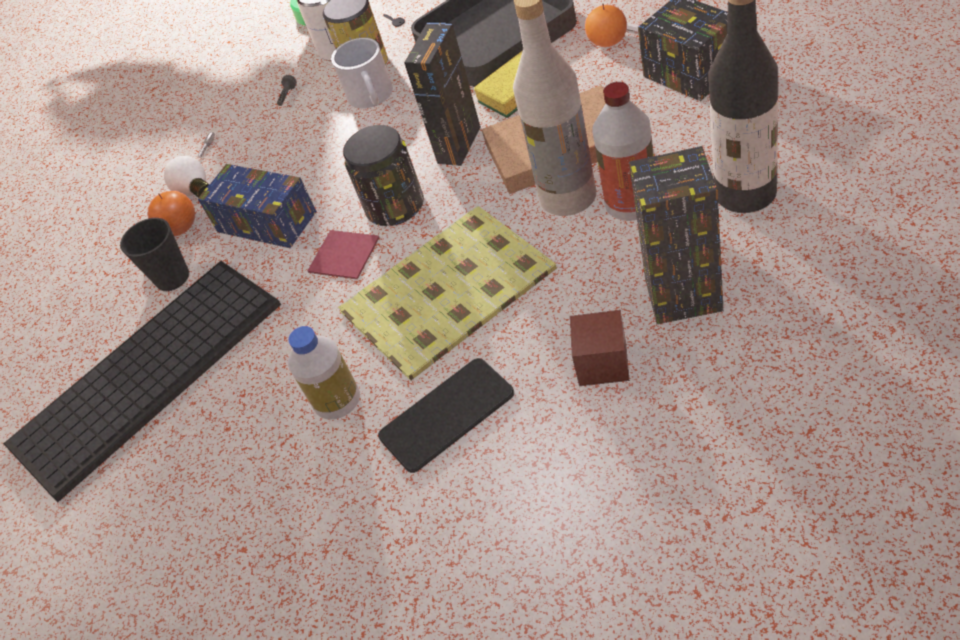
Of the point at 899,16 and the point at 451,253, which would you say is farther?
the point at 899,16

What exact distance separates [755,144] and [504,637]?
24.23 inches

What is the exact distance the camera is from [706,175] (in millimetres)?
1033

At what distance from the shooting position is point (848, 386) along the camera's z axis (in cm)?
106.9

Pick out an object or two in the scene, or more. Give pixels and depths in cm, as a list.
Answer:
- bolt [287,86]: 160.4 cm
- box [258,205]: 135.4 cm

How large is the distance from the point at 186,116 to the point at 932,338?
1159mm

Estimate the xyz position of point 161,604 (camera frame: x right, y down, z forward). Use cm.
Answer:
(-33.9, 30.3, 108.1)

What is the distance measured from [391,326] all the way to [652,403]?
338 millimetres

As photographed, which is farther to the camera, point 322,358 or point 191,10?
point 191,10

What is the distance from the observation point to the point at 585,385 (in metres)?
1.14

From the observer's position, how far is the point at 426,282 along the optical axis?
4.201 feet

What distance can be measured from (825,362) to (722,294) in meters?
0.13

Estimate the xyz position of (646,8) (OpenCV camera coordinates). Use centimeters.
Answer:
(25.5, -47.8, 155.7)

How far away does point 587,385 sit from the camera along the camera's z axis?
1140mm

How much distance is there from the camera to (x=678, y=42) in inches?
53.12

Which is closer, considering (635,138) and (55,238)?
(635,138)

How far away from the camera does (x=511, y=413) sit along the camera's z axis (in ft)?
3.74

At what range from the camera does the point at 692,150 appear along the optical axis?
106.1 cm
